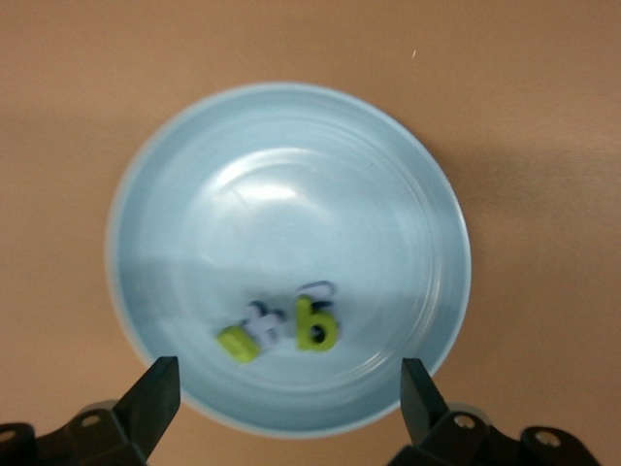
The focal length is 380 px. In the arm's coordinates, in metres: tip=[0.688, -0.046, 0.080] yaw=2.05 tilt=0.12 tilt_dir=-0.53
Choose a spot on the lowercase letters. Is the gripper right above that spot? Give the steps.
Lowercase letters: pixel (304, 331)
Where the gripper would land: (305, 331)
Offset right in the picture: about -0.001 m
Offset up in the picture: about 0.000 m
Picture right, in the arm's axes = (cos(yaw), sin(yaw)) = (cos(2.05), sin(2.05)) = (-0.461, 0.887)
Picture up, in the arm's axes = (-sin(yaw), cos(yaw)) = (-0.887, -0.461)
Move = offset right * picture right + offset up * picture up = -0.001 * (-0.461, 0.887) + 0.000 * (-0.887, -0.461) = (0.000, -0.001) m
Target = tip + move = (0.688, -0.046) + (0.000, -0.001) = (0.688, -0.047) m
Length of the move = sqrt(0.000^2 + (-0.001)^2) = 0.001 m
Lined up (within 0.02 m)? 0.001 < 0.02, so yes
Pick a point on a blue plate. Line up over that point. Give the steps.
Blue plate: pixel (194, 194)
Where the gripper would land: (305, 331)
Offset right in the picture: about -0.066 m
Offset up in the picture: about 0.079 m
Picture right, in the arm's axes = (cos(yaw), sin(yaw)) = (cos(2.05), sin(2.05)) = (-0.461, 0.887)
Picture up, in the arm's axes = (-sin(yaw), cos(yaw)) = (-0.887, -0.461)
Move = offset right * picture right + offset up * picture up = -0.066 * (-0.461, 0.887) + 0.079 * (-0.887, -0.461) = (-0.040, -0.095) m
Target = tip + move = (0.688, -0.046) + (-0.040, -0.095) = (0.648, -0.141) m
Length of the move = sqrt((-0.040)^2 + (-0.095)^2) = 0.103 m
Lined up already (within 0.02 m)? 0.103 >= 0.02, so no
